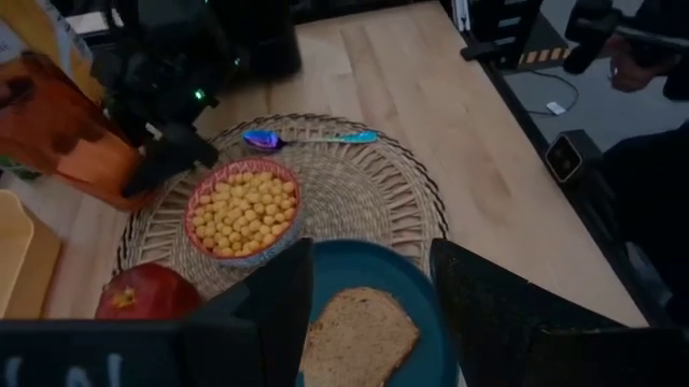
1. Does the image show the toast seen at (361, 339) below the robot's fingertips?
Yes.
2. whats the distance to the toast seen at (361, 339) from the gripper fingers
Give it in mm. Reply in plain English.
The separation between the fingertips and the toast seen at (361, 339) measures 228 mm.
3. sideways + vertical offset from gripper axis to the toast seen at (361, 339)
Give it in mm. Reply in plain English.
To line the gripper up with the toast seen at (361, 339) in its own frame, it should move 2 mm to the right and 170 mm down.
